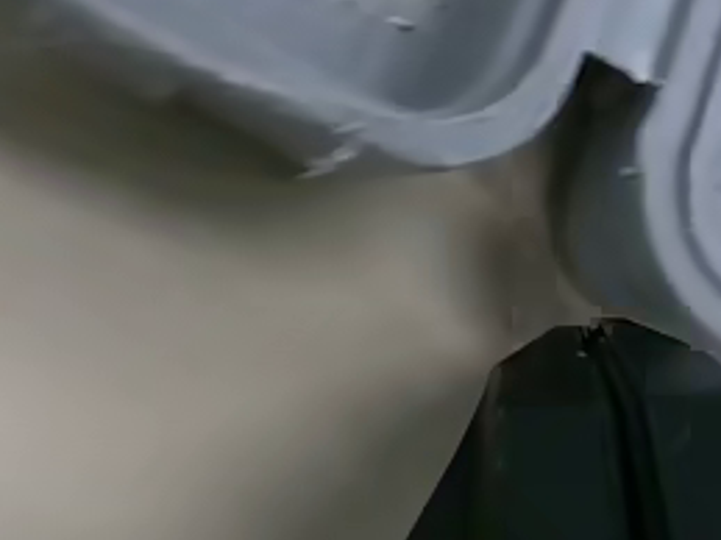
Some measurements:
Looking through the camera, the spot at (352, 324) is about 103 millimetres away.
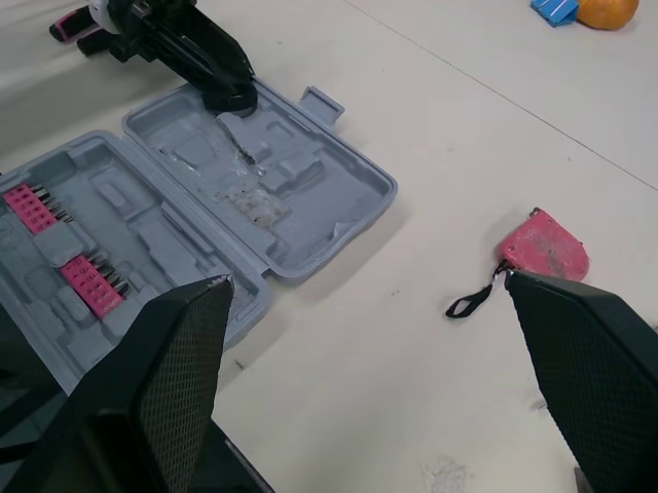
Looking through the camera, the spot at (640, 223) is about 332 millimetres away.
